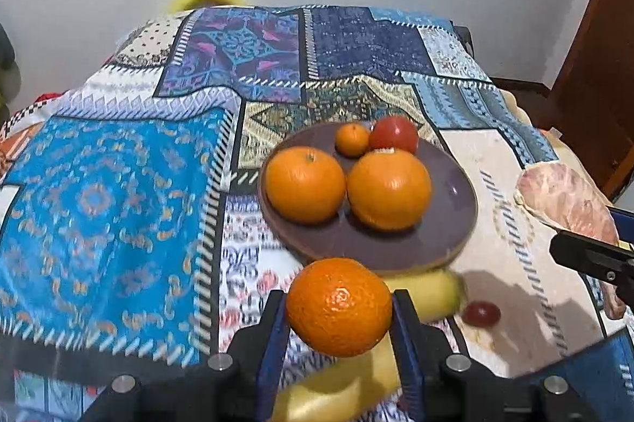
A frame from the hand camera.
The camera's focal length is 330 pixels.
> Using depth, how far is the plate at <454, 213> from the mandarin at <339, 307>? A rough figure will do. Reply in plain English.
Just about 8 inches.
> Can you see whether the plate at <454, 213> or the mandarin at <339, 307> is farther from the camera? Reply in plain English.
I think the plate.
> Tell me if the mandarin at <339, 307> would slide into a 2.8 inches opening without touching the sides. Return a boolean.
true
